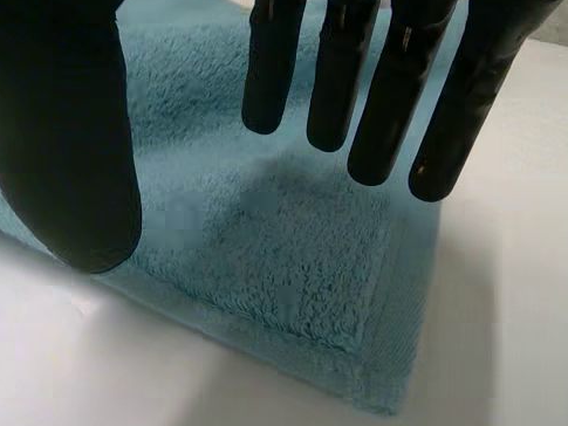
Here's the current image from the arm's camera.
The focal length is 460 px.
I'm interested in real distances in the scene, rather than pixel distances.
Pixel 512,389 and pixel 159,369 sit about 18.9 cm from each other.
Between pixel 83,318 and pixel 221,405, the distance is 9.4 cm.
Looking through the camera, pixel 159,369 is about 23.8 cm away.
